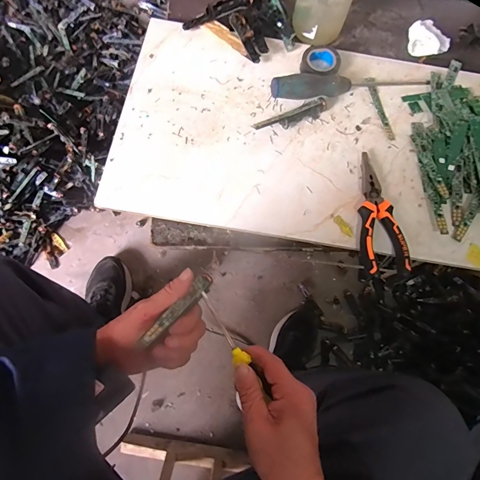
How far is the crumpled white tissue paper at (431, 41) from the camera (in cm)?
49.0
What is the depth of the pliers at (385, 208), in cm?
40.1
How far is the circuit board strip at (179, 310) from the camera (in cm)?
33.2
